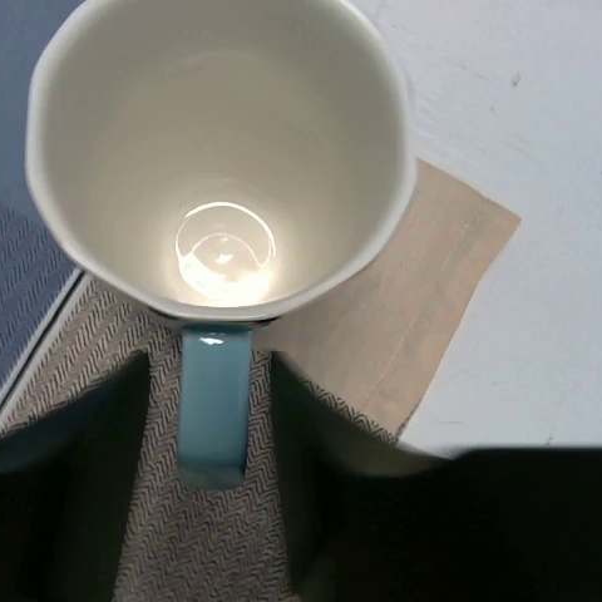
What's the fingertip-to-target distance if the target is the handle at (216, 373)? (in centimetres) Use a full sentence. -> From the fingertips, the distance to the handle at (216, 373) comes to 4.4 cm.
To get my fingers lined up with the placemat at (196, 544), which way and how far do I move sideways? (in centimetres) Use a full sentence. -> The lateral shift required before the jaws line up with the placemat at (196, 544) is 0.6 cm left.
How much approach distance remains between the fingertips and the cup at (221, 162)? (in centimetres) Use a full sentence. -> The forward distance from the fingertips along the tool axis to the cup at (221, 162) is 5.0 cm.
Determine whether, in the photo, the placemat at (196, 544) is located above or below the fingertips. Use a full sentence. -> In the photo, the placemat at (196, 544) is below the fingertips.
